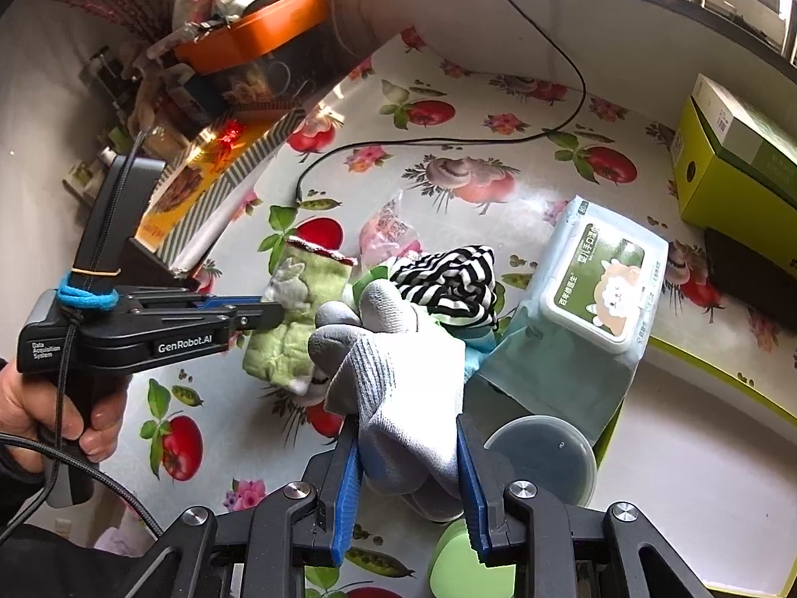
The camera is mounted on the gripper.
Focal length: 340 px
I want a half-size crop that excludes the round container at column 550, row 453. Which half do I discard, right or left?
right
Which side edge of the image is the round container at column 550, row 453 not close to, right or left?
left
